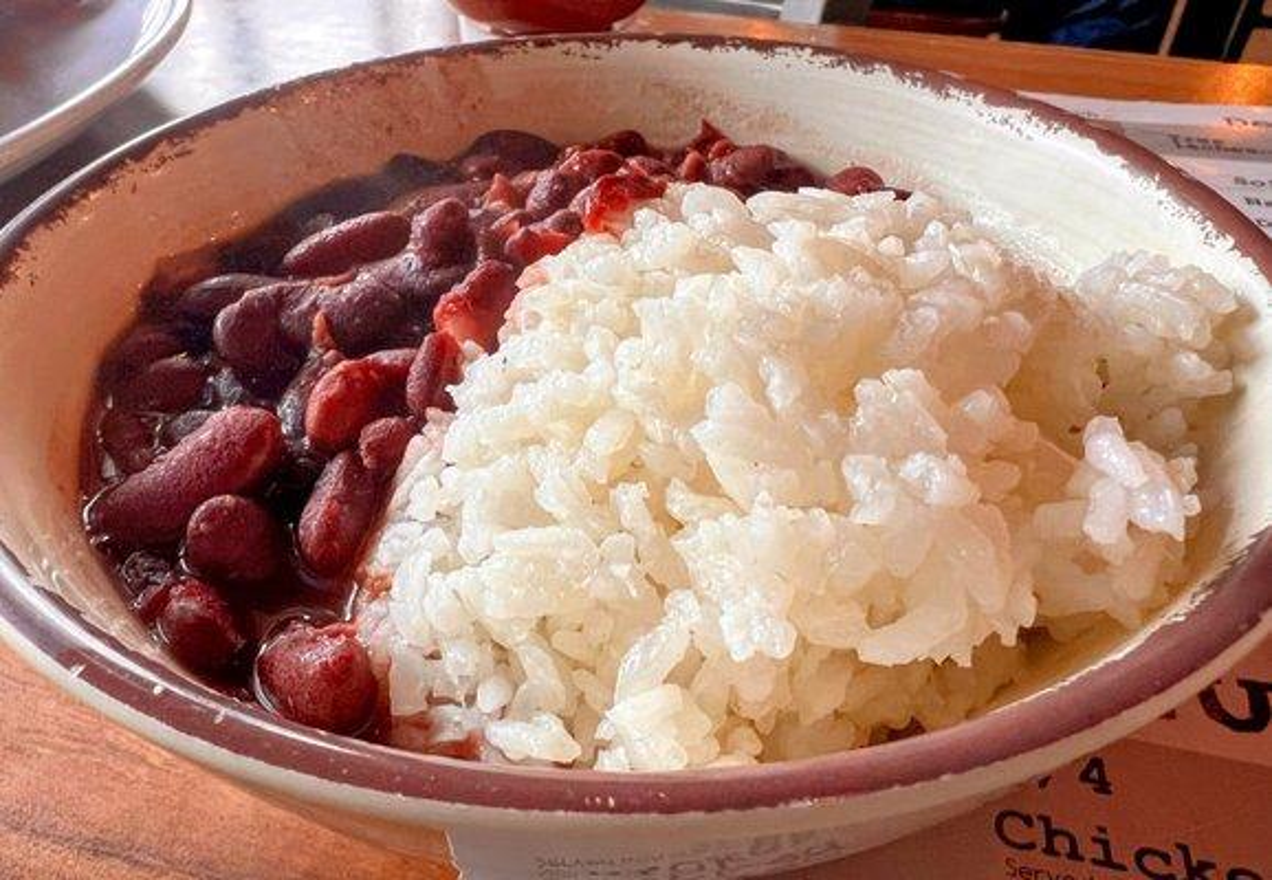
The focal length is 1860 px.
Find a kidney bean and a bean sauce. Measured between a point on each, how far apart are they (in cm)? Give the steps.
Kidney bean: pixel (190, 478), depth ≈ 17.5 cm
Bean sauce: pixel (335, 388), depth ≈ 18.3 cm
Difference in the image plane ≈ 1.5 cm
Depth difference = 18.3 − 17.5 = 0.8 cm
Straight-line distance = √(difference in the image plane² + depth difference²) = √(1.5² + 0.8²) = 1.7 cm
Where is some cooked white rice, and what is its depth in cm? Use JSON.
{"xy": [784, 482], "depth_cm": 15.4}
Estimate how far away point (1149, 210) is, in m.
0.194
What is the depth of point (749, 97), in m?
0.232
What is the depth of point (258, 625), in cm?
17.3
